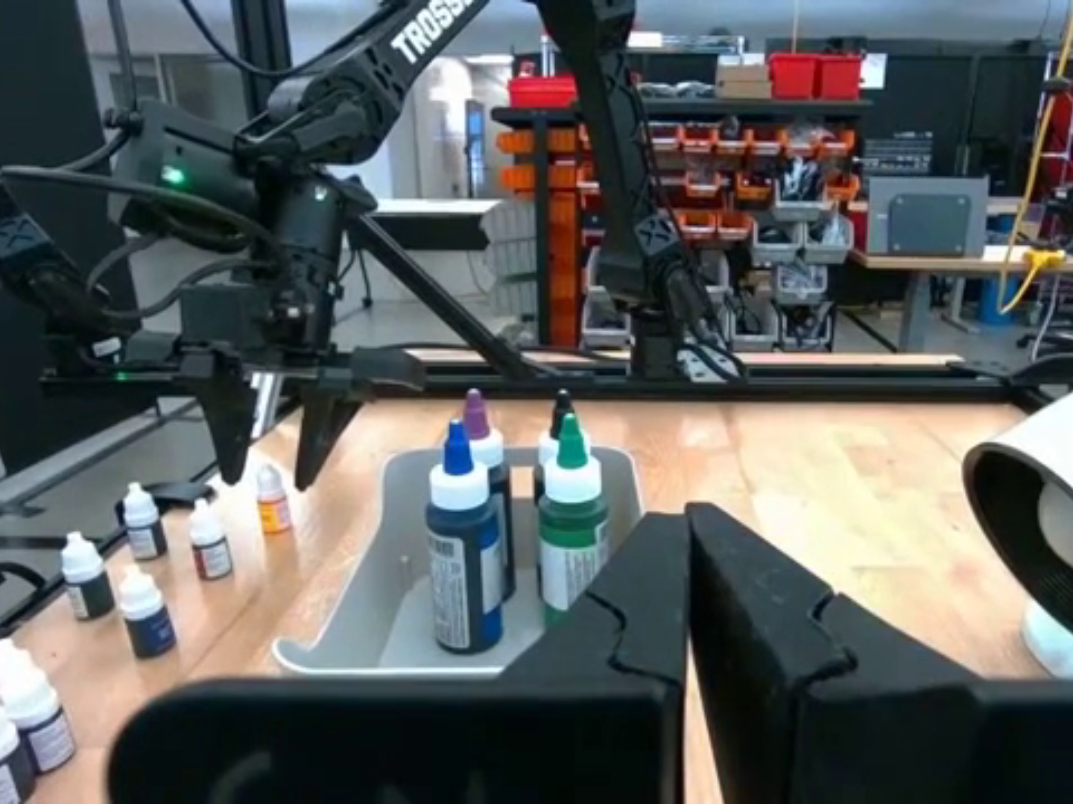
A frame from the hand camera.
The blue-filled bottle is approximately 36 millimeters in width.
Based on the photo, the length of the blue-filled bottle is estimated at 115 millimeters.
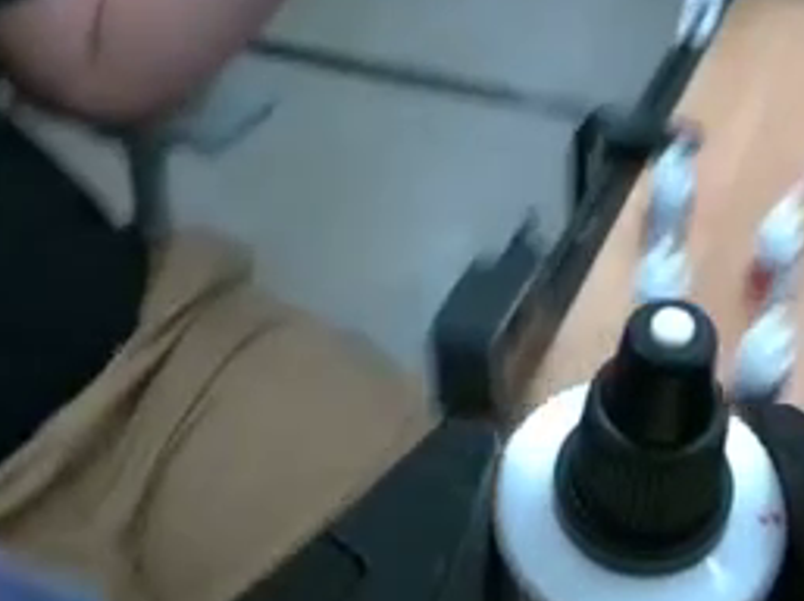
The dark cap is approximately 13 millimeters in width.
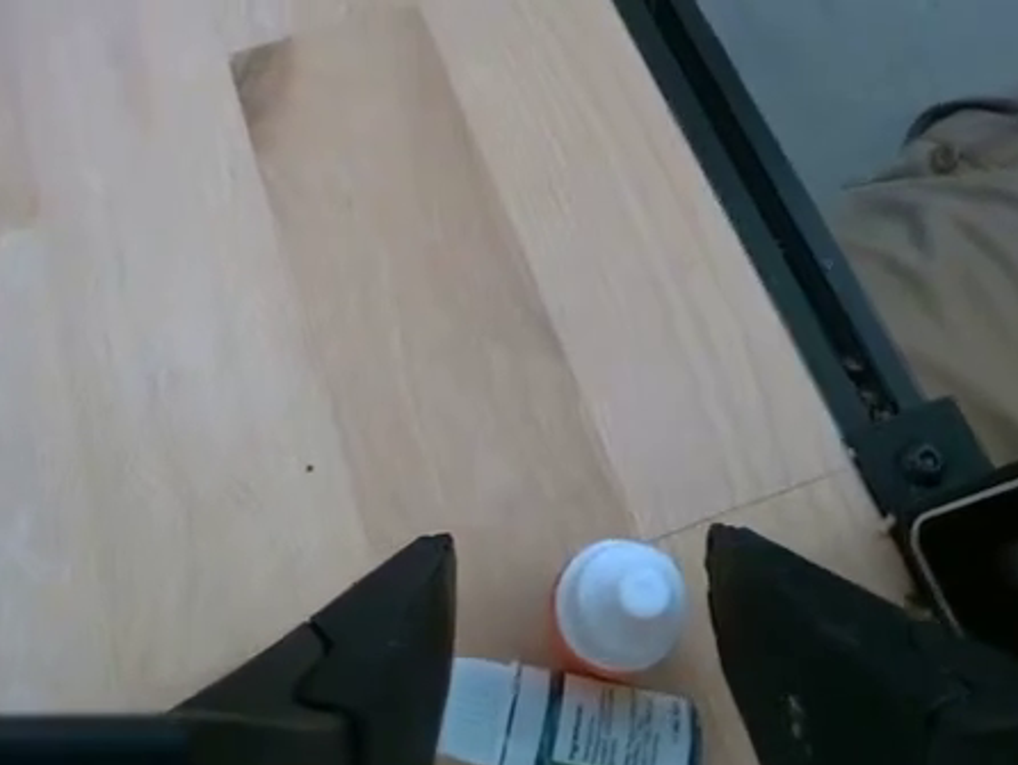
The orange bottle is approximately 17 millimeters in width.
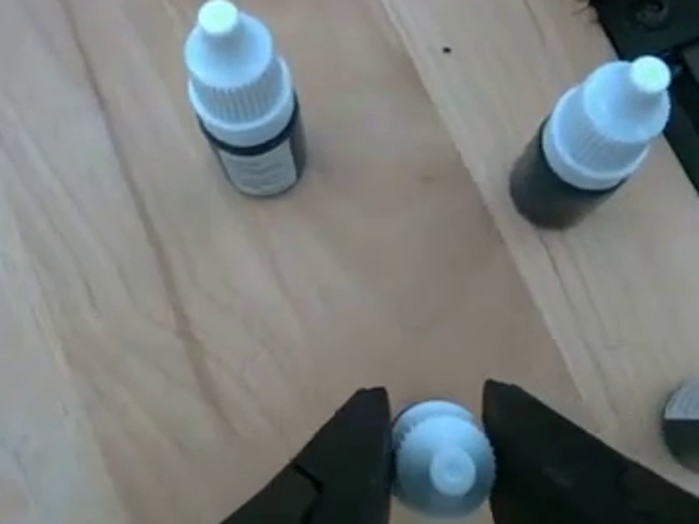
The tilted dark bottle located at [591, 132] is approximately 16 millimeters in width.
